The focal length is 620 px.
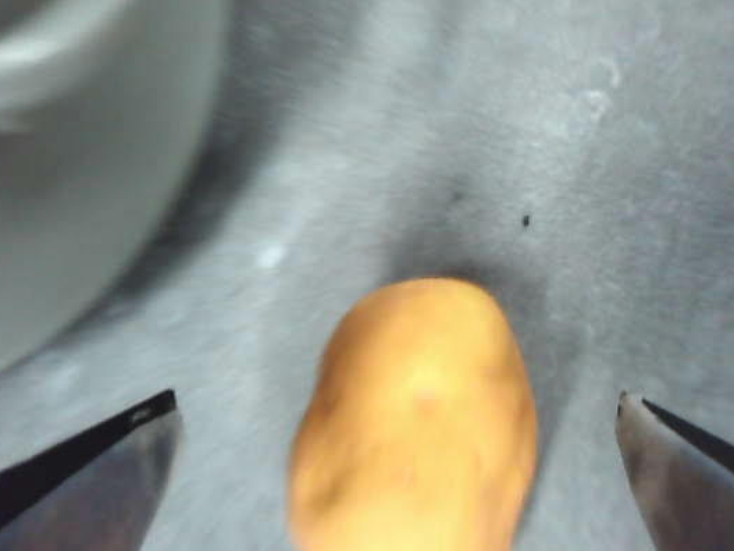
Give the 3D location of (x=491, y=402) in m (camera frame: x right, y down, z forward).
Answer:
(0.027, 0.027, 0.133)

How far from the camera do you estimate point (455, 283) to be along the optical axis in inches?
6.08

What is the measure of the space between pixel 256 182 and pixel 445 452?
134mm

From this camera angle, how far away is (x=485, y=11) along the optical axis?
0.221m

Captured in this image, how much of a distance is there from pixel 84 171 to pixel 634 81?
0.171 m

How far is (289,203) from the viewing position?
0.725 feet

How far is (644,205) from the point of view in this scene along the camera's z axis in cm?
20.1

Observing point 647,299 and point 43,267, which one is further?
point 647,299

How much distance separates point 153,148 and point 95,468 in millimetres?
102

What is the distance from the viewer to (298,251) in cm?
21.8

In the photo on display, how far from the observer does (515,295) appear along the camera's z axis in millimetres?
203

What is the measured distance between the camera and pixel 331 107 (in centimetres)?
22.4

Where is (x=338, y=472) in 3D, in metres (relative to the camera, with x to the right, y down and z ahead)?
(-0.006, 0.040, 0.127)

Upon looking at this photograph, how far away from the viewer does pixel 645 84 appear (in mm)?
208

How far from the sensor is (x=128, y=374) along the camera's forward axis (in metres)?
0.220

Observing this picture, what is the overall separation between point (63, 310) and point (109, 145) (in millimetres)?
57

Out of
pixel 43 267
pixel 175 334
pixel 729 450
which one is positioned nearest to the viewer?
pixel 729 450

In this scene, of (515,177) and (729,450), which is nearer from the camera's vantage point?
(729,450)

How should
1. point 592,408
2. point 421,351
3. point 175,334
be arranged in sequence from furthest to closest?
point 175,334 > point 592,408 > point 421,351

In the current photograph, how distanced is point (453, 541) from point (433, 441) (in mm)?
19

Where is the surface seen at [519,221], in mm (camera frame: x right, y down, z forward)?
(51, -18, 207)

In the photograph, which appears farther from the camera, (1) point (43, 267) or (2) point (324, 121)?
(2) point (324, 121)

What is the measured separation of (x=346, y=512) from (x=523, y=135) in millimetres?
142
